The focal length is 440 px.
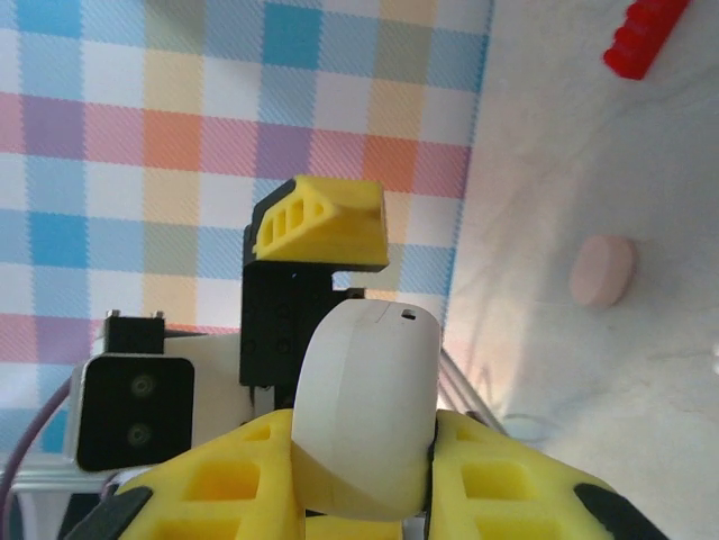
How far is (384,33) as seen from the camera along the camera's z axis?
0.690 meters

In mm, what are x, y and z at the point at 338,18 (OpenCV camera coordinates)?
(-24, -391, 678)

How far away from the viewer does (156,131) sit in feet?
2.249

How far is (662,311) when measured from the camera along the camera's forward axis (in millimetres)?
308

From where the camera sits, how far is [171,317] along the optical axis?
0.756 metres

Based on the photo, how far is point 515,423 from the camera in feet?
1.615

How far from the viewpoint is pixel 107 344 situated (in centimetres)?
17.5

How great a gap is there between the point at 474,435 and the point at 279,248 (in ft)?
0.351

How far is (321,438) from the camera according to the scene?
7.6 cm

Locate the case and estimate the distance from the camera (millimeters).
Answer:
[365,398], 78 millimeters

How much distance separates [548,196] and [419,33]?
1.284ft

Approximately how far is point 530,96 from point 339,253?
45.2 centimetres

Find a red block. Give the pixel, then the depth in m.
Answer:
(646, 34), 0.321 m

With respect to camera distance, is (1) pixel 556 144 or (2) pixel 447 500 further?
(1) pixel 556 144

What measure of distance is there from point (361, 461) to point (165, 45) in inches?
29.54

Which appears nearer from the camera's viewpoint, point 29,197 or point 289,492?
point 289,492

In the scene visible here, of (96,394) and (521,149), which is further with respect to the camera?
(521,149)

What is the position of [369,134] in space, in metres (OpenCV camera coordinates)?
(0.024, -0.224, 0.721)

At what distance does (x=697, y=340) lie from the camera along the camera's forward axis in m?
0.280
